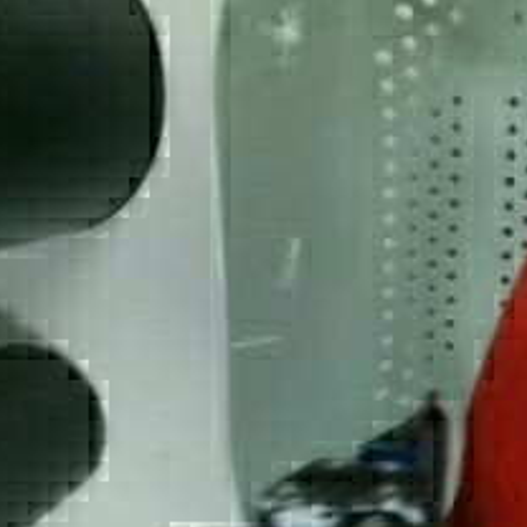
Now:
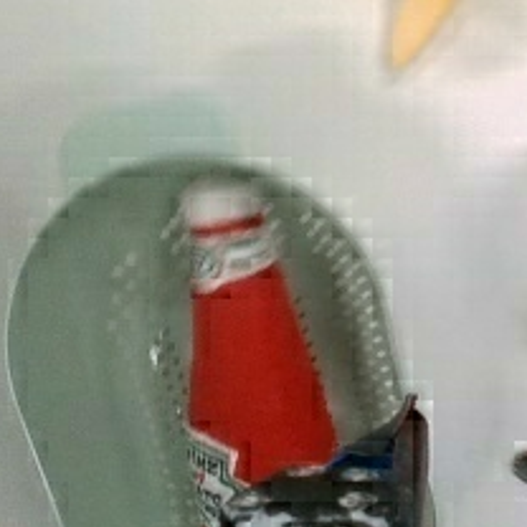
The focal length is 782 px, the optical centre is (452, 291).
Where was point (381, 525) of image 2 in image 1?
on the gripper
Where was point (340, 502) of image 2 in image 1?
on the gripper
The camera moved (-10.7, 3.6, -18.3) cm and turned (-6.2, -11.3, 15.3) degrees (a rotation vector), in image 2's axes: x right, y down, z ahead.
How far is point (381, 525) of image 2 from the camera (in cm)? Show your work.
In image 1: it moves with the camera, so can't triangulate
Depth by eye ≈ 10.9 cm
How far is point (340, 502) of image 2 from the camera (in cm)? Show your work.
In image 1: it moves with the camera, so can't triangulate
Depth by eye ≈ 11.4 cm
